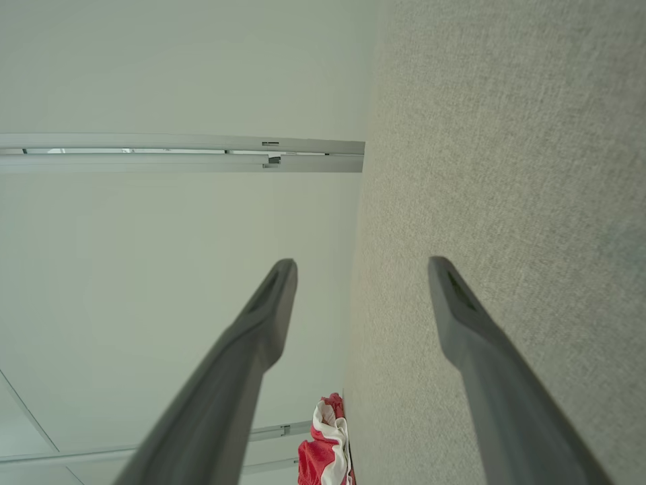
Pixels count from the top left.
Operator: Depth of pixel (x=527, y=72) from the viewer (millimeters)?
Robot: about 136 millimeters
Operator: Which of pixel (x=478, y=408) and pixel (x=451, y=149) is at the greater distance from the camera?
Robot: pixel (x=451, y=149)
Operator: Find the distance between pixel (x=243, y=104) and the camera. Answer in millimeters.
Robot: about 692 millimeters
Operator: How far off is pixel (x=451, y=149) from pixel (x=243, y=104) (millimeters)?
Robot: about 595 millimeters
Operator: Camera-to-pixel (x=542, y=44) range (millimeters)?
Robot: about 128 millimeters
Operator: Judging by depth only, is pixel (x=229, y=34) nearer to the viewer than pixel (x=618, y=44)? Yes or no?
Robot: no
Operator: Next, the distance between pixel (x=618, y=44) and pixel (x=542, y=44). Answer in millimeters.
Robot: about 34 millimeters
